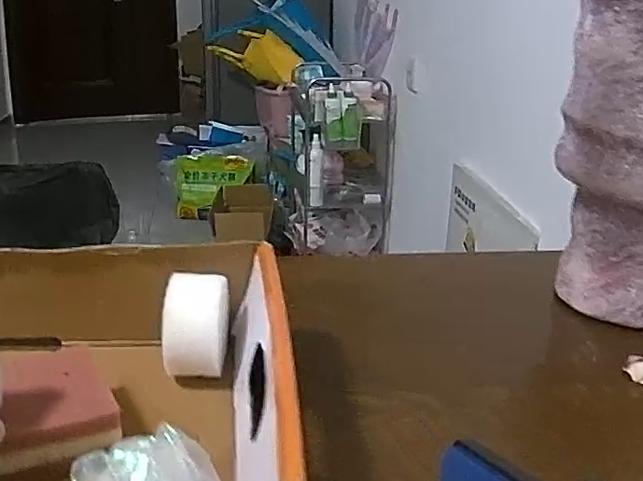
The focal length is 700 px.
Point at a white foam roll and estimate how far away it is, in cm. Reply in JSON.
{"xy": [198, 324], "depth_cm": 38.4}
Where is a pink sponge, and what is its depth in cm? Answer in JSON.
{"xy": [58, 402], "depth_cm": 33.6}
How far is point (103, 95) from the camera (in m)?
4.690
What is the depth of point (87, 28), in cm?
448.1
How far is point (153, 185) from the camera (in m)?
3.364
